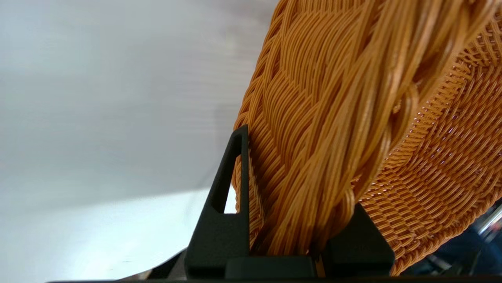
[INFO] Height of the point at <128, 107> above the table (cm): 0.0
